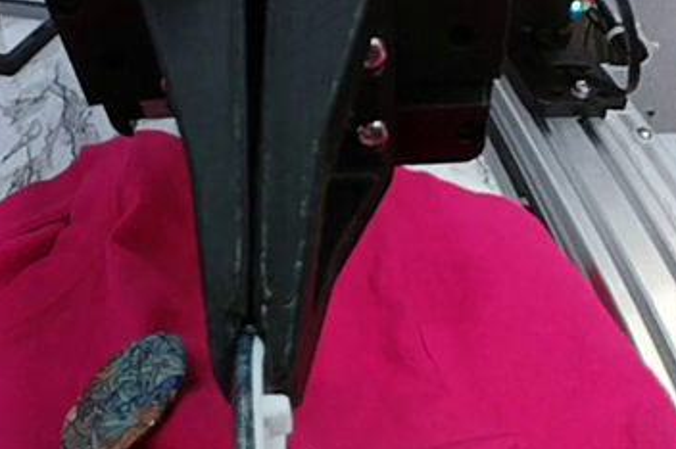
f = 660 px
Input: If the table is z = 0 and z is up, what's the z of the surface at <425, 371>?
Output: 17mm
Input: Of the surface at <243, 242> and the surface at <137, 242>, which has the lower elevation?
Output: the surface at <137, 242>
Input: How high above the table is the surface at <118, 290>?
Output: 20mm
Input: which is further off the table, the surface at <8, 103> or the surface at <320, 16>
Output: the surface at <320, 16>
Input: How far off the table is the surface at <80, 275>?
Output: 15mm
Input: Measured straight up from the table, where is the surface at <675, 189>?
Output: 0mm
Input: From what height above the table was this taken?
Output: 204mm
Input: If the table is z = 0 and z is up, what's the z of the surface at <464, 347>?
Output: 17mm
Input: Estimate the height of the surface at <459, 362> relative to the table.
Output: 18mm
